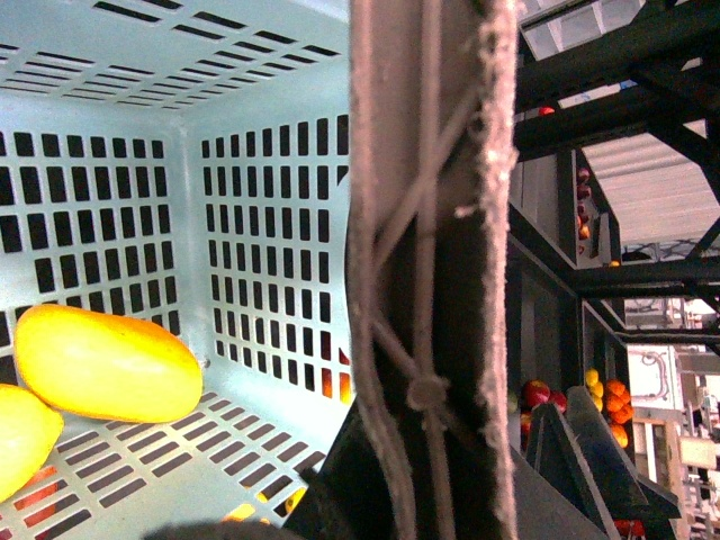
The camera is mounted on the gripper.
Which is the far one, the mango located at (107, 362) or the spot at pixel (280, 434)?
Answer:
spot at pixel (280, 434)
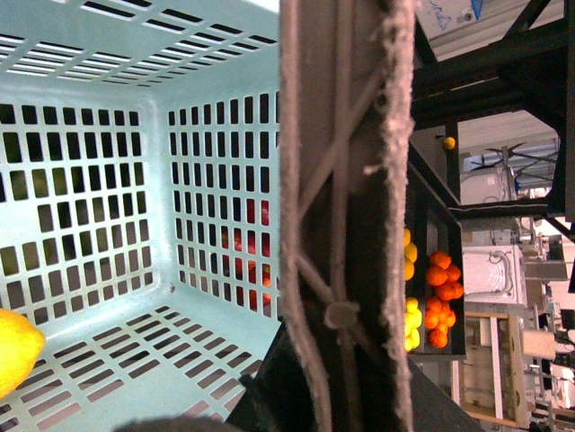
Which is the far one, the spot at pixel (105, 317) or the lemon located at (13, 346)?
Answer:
spot at pixel (105, 317)
